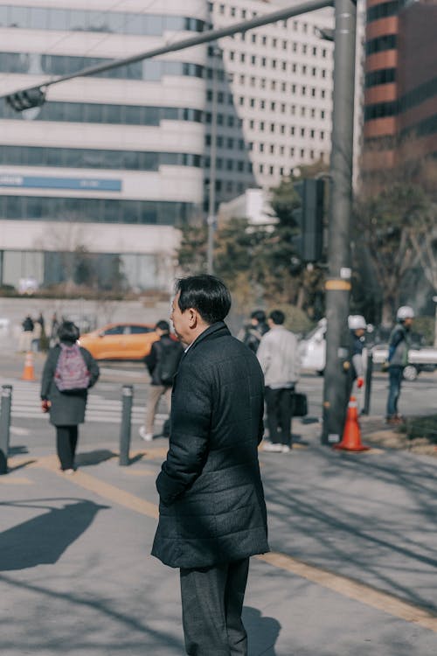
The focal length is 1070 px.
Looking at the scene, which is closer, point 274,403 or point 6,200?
point 274,403

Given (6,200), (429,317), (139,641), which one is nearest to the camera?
(139,641)

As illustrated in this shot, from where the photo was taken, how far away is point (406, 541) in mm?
8219

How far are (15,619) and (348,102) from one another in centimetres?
932

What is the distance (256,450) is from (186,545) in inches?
18.9

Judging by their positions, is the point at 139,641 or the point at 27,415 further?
the point at 27,415

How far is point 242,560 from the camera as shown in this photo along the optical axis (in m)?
4.25

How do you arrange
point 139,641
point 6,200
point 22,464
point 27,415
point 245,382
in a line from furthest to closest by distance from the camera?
point 6,200
point 27,415
point 22,464
point 139,641
point 245,382

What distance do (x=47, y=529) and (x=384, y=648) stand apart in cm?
359

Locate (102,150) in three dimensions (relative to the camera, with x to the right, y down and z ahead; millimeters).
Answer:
(-8492, -12979, 78375)

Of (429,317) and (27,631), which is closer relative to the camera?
(27,631)

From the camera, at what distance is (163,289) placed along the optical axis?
78.8 m

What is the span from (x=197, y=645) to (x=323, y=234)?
33.1 feet

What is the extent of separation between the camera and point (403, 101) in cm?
5409

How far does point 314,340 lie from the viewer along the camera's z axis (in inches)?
1256

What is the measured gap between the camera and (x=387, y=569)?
7281 millimetres

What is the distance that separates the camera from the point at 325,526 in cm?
873

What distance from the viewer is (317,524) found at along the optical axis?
8.83 meters

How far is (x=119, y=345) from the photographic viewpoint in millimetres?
34656

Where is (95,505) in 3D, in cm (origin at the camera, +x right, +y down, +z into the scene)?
(-109, 157, 948)

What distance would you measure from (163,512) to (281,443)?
9188 mm

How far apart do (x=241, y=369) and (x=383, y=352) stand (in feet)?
99.4

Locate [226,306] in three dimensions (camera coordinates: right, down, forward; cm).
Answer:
(3, -9, 434)
